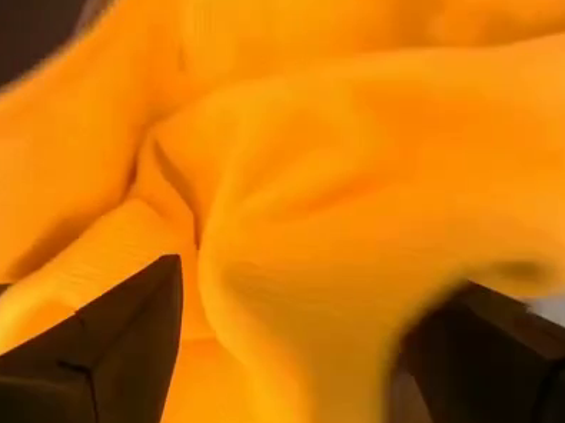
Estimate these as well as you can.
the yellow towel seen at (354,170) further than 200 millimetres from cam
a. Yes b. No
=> b.
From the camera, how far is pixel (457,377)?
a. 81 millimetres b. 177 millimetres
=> a.
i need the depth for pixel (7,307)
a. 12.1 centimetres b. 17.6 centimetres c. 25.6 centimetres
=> a.
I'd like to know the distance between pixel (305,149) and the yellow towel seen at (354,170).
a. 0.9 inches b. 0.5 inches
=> b.
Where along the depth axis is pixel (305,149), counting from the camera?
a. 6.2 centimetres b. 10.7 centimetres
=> b.
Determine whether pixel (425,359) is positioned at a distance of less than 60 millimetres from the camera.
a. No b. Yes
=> a.
